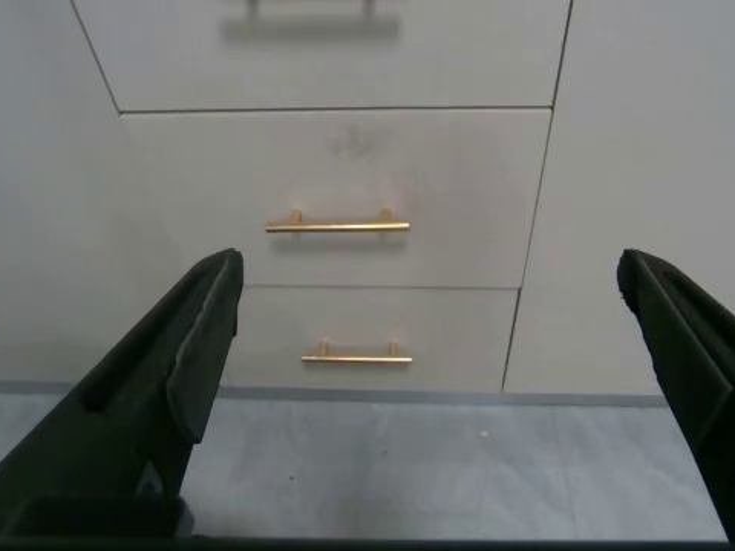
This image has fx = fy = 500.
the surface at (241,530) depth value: 70.4 cm.
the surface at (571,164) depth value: 47.2 cm.
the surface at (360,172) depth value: 49.9 cm.
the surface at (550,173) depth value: 48.0 cm.
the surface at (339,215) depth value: 54.0 cm.
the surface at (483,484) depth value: 70.2 cm.
